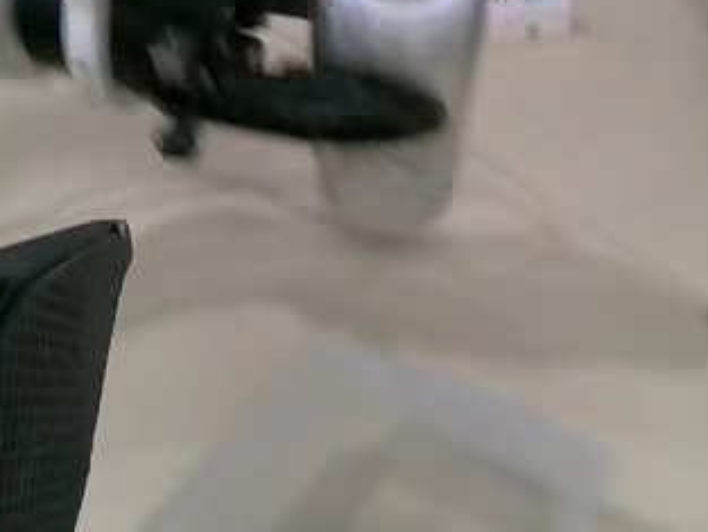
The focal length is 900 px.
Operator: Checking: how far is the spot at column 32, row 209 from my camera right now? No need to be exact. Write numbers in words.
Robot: Forty-four centimetres
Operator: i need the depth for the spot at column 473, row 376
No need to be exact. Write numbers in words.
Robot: Thirty-five centimetres
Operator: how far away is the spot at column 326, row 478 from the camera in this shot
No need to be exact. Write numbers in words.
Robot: Thirty-two centimetres
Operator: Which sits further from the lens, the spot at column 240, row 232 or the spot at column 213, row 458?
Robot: The spot at column 240, row 232
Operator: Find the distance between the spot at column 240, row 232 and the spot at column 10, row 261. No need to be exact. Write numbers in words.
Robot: Thirty-four centimetres
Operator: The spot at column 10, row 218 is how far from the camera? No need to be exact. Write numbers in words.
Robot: Forty-three centimetres
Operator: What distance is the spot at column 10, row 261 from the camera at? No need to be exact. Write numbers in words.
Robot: Eight centimetres
